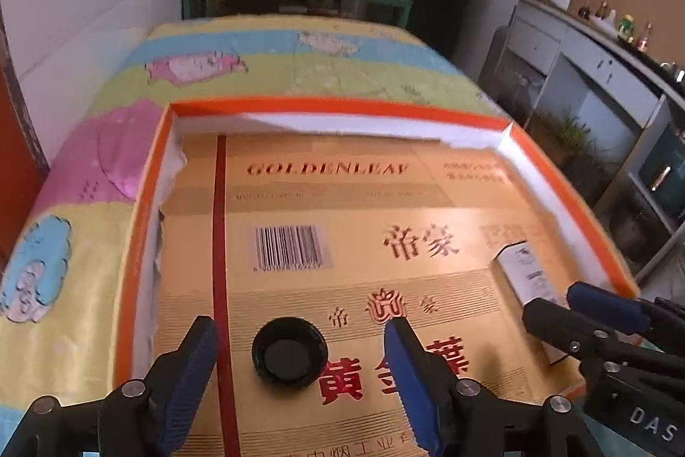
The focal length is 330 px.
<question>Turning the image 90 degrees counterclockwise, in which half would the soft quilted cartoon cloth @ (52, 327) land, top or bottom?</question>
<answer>Bottom.</answer>
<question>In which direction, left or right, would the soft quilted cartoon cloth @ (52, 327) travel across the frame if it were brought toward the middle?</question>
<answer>Right.</answer>
